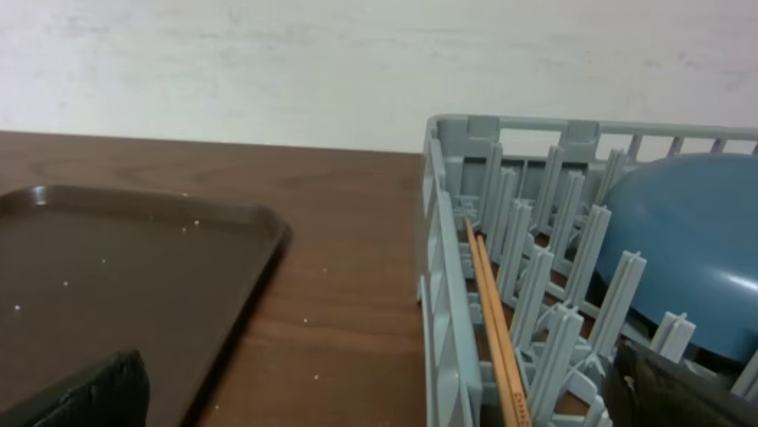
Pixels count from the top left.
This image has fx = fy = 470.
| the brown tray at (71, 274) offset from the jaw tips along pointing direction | 0.252 m |
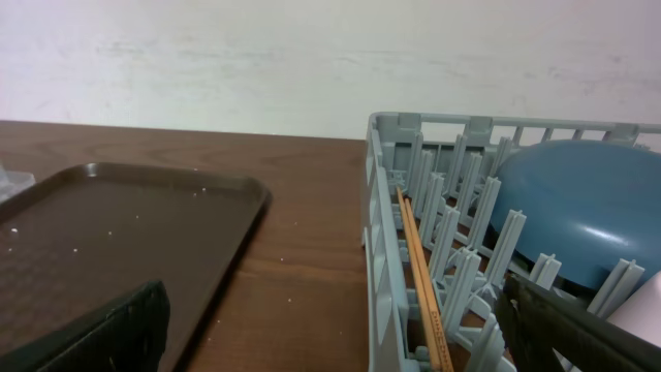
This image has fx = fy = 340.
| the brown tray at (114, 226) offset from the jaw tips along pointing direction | 0.252 m |
